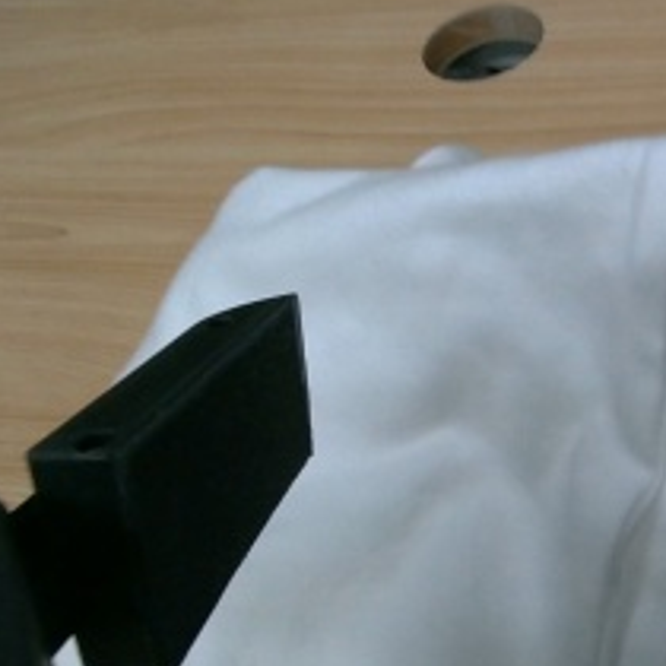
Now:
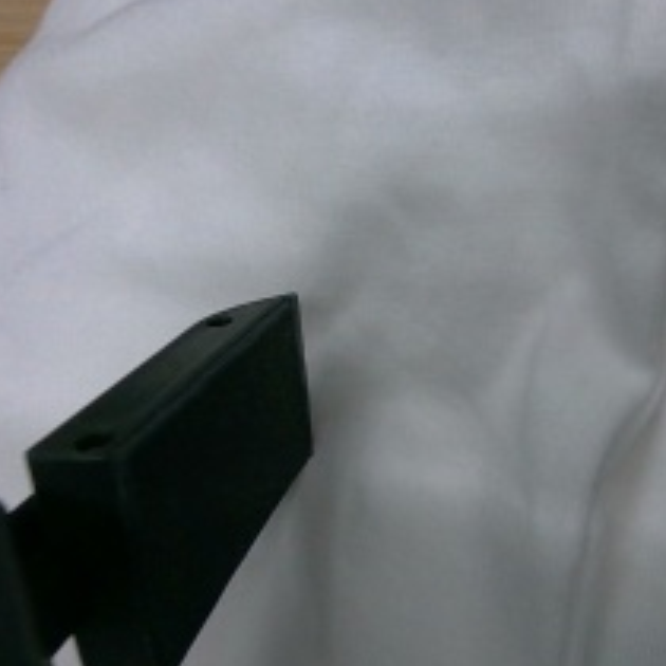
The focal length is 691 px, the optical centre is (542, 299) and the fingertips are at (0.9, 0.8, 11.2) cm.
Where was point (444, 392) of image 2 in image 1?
[512, 481]
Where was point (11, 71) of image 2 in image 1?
[203, 247]
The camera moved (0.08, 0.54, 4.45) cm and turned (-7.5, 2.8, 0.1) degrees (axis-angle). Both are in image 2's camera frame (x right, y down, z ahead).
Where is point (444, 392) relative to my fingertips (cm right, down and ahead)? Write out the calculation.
In image 1: (512, 481)
Lens distortion: small
Corrected for the turn = (512, 481) rotated by (7.5, -2.8, -0.1) degrees = (479, 387)
Shift in x = 479 - 444 = 35 px
Pixels from centre = 479 - 542 = -63 px
Depth = (focal length * move right - pixels from centre * move ahead) / shift = (691 * 0.08 - (-63) * 4.45) / 35 = (55.28 - (-280.35)) / 35 = 335.63 / 35 = 9.6 cm
Right of the camera = (x - centre x) * depth / focal length = (444 - 542) * 9.6 / 691 = -1.4 cm
Down from the camera = (y - centre y) * depth / focal length = (392 - 299) * 9.6 / 691 = 1.3 cm
From the fingertips = (right, down, depth) - fingertips = (-1.4, 1.3, 9.6) - (0.9, 0.8, 11.2) = (-2.3, 0.5, -1.6) cm
If I closed now, would that point be between the fingertips? maybe
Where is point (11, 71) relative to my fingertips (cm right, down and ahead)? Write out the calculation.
In image 1: (203, 247)
Lens distortion: small
Corrected for the turn = (203, 247) rotated by (7.5, -2.8, -0.1) degrees = (153, 153)
Shift in x = 153 - 11 = 142 px
Pixels from centre = 153 - 542 = -389 px
Depth = (focal length * move right - pixels from centre * move ahead) / shift = (691 * 0.08 - (-389) * 4.45) / 142 = (55.28 - (-1731.05)) / 142 = 1786.33 / 142 = 12.6 cm
Right of the camera = (x - centre x) * depth / focal length = (11 - 542) * 12.6 / 691 = -9.7 cm
Down from the camera = (y - centre y) * depth / focal length = (71 - 299) * 12.6 / 691 = -4.2 cm
From the fingertips = (right, down, depth) - fingertips = (-9.7, -4.2, 12.6) - (0.9, 0.8, 11.2) = (-10.6, -5.0, 1.4) cm
If I closed now, would that point be between the fingertips? no
